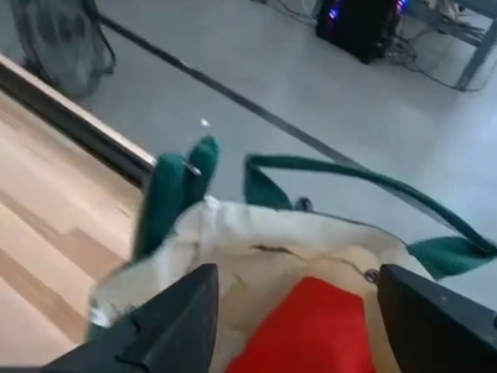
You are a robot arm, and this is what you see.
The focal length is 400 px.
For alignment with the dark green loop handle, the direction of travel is right.
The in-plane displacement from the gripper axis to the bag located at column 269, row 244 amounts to 1.0 cm left and 4.2 cm down.
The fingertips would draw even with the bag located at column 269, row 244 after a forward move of 10.7 cm.
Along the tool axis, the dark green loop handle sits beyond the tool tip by 10.5 cm.
